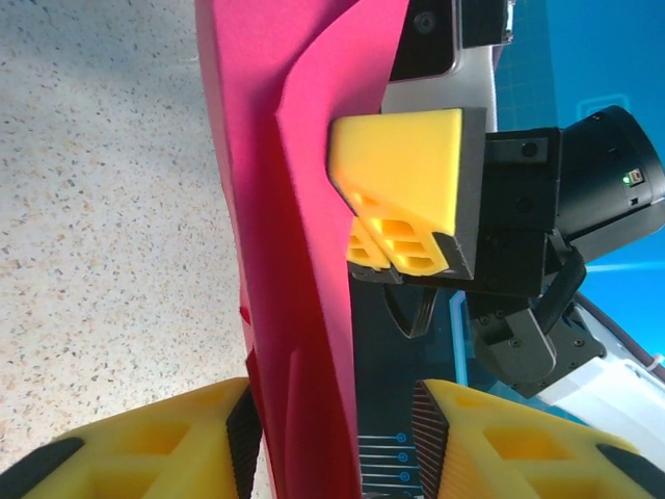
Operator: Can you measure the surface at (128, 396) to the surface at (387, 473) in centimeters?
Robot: 62.9cm or so.
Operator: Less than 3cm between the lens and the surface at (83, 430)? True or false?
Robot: False.
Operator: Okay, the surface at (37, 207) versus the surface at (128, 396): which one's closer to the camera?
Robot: The surface at (37, 207) sits closer.
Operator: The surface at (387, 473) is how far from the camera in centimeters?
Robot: Close to 74.4cm.
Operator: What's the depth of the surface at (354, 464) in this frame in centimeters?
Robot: About 8.0cm from the camera.
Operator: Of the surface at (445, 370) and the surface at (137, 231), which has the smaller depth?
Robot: the surface at (137, 231)
